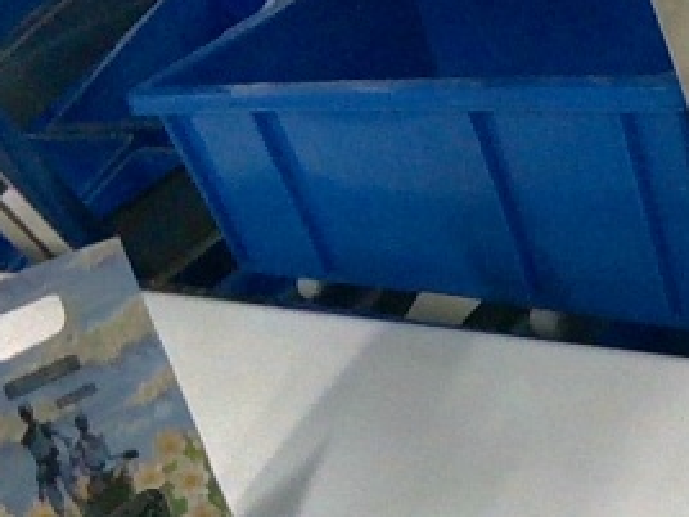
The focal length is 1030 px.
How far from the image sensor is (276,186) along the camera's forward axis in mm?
770

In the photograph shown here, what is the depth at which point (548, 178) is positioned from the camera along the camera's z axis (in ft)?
1.917

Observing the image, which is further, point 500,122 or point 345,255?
point 345,255

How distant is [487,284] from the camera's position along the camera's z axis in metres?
0.686

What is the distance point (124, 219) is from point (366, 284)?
0.950 ft

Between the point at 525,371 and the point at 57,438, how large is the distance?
0.241 metres

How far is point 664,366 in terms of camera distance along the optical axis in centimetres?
51.2

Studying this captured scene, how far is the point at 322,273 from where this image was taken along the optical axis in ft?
2.618

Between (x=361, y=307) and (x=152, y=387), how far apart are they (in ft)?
1.013

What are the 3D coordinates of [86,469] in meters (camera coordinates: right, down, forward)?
(-0.120, 0.101, 0.507)

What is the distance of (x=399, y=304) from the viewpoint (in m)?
0.781

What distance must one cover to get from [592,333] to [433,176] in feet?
0.481

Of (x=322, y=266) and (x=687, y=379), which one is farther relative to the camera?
(x=322, y=266)

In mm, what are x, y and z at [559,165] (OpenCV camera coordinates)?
(122, -52, 573)

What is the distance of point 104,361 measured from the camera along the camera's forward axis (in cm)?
51.3

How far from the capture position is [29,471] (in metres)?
0.491

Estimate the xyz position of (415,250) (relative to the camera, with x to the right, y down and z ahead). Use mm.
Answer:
(50, -5, 712)

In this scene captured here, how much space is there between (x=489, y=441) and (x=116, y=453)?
18.7 centimetres

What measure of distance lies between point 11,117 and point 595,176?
1.806ft

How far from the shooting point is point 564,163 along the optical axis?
56.9 centimetres
